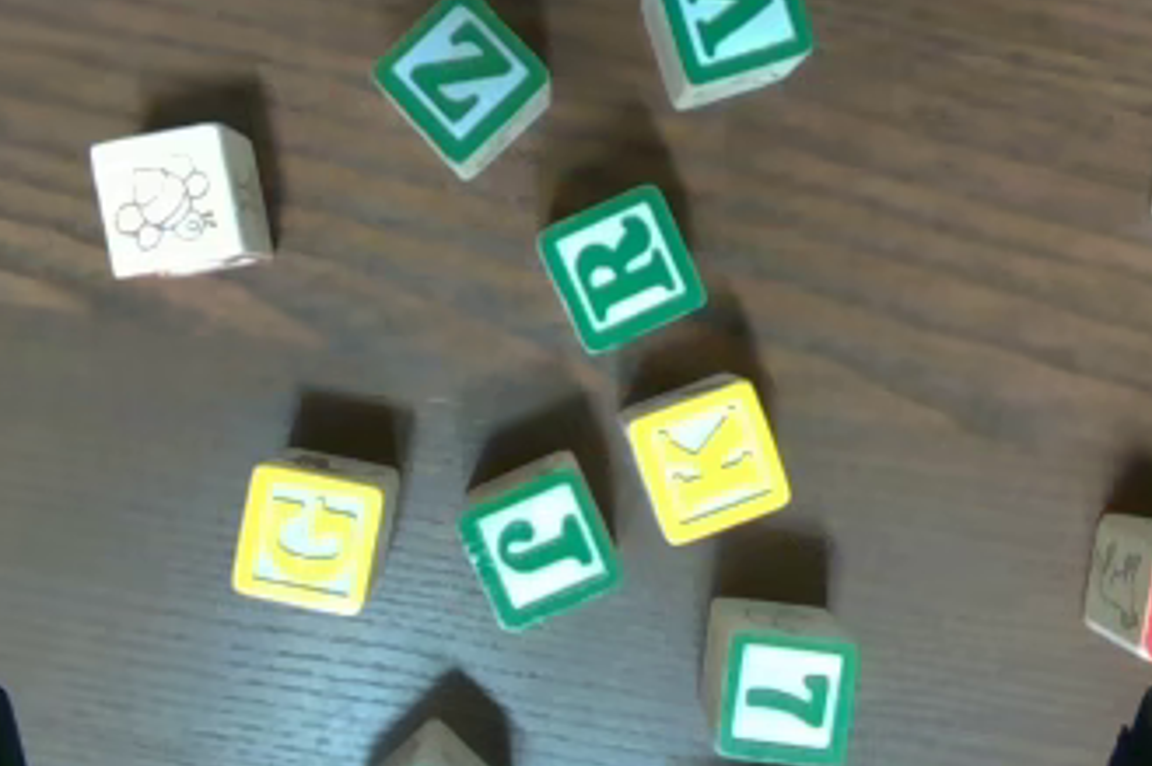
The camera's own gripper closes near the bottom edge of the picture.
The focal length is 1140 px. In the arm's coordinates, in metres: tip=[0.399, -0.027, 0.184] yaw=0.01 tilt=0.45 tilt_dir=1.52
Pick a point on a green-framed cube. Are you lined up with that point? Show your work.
Green-framed cube: pixel (463, 82)
Where the gripper would land: (534, 496)
Offset right in the picture ~ -0.017 m
Offset up in the picture ~ 0.092 m
Picture right, in the arm's axes = (cos(yaw), sin(yaw)) = (cos(0.01), sin(0.01)) = (1.000, 0.010)
Picture up, in the arm's axes = (-sin(yaw), cos(yaw)) = (-0.010, 1.000)
Move = offset right * picture right + offset up * picture up = -0.017 * (1.000, 0.010) + 0.092 * (-0.010, 1.000) = (-0.018, 0.092) m
Goal = tip + move = (0.399, -0.027) + (-0.018, 0.092) = (0.381, 0.065) m
Distance to move = sqrt((-0.018)**2 + 0.092**2) = 0.094 m
Lined up (within 0.02 m)? 0.094 >= 0.02, so no
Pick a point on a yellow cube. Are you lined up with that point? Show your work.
Yellow cube: pixel (698, 431)
Where the gripper would land: (534, 496)
Offset right in the picture ~ 0.037 m
Offset up in the picture ~ 0.015 m
Picture right, in the arm's axes = (cos(yaw), sin(yaw)) = (cos(0.01), sin(0.01)) = (1.000, 0.010)
Picture up, in the arm's axes = (-sin(yaw), cos(yaw)) = (-0.010, 1.000)
Move = offset right * picture right + offset up * picture up = 0.037 * (1.000, 0.010) + 0.015 * (-0.010, 1.000) = (0.037, 0.015) m
Goal = tip + move = (0.399, -0.027) + (0.037, 0.015) = (0.436, -0.012) m
Distance to move = sqrt(0.037**2 + 0.015**2) = 0.040 m
Lined up (within 0.02 m)? 0.040 >= 0.02, so no
